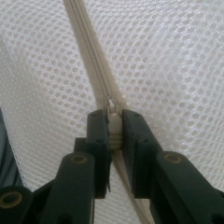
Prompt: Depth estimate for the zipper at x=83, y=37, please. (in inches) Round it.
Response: 4 inches

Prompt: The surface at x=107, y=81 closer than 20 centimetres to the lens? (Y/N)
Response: Y

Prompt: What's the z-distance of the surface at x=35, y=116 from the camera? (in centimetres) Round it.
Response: 11 centimetres

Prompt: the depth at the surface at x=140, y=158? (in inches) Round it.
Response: 3 inches

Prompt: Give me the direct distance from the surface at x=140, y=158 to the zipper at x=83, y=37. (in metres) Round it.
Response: 0.07 metres

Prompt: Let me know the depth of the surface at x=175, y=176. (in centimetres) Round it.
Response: 6 centimetres

